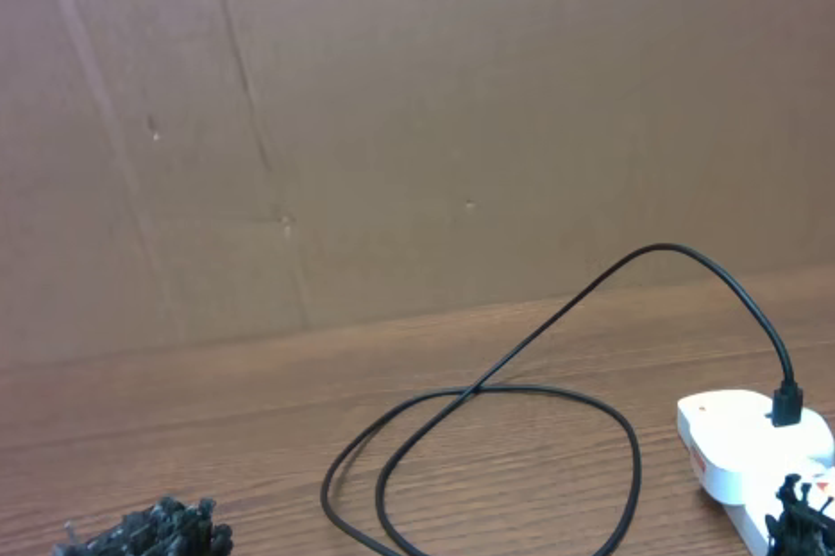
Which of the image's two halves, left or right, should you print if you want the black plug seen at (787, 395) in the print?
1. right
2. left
1. right
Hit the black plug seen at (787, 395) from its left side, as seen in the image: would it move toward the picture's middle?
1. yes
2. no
2. no
